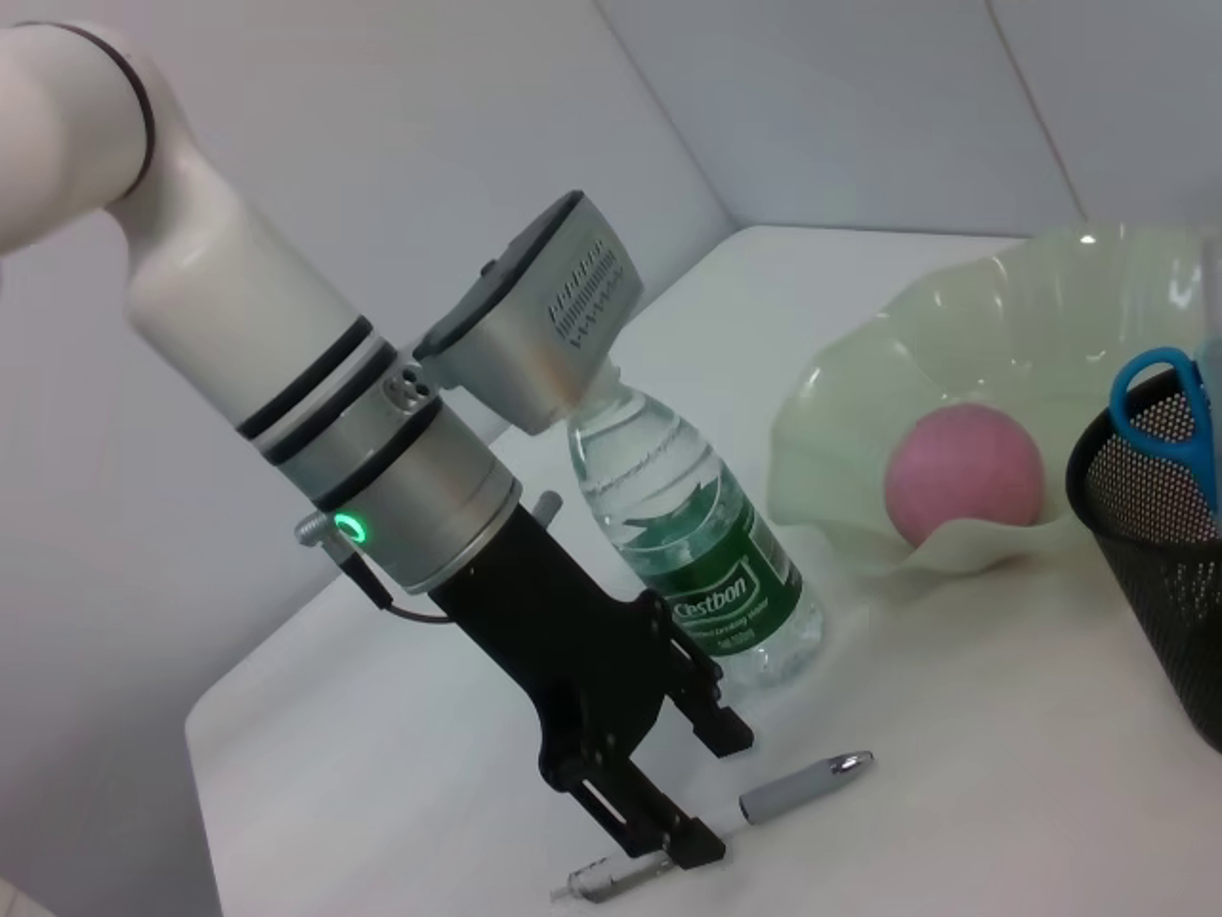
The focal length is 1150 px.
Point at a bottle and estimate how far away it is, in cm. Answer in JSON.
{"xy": [663, 497], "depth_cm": 47.2}
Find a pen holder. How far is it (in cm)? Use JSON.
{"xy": [1142, 507], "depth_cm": 36.8}
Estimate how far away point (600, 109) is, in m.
0.93
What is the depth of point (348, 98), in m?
0.84
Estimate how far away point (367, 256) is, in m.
0.87
